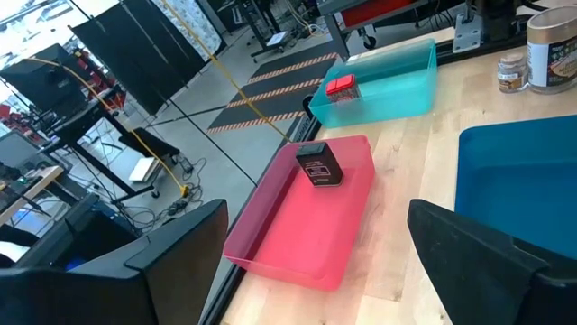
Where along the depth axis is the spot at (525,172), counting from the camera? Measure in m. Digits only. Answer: 0.380
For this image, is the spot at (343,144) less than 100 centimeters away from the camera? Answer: yes
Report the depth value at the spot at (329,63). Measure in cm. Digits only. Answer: 320.4
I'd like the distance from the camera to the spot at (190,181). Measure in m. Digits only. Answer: 2.847
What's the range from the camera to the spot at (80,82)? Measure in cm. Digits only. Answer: 260.1
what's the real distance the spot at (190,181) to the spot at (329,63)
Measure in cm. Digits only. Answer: 192.9
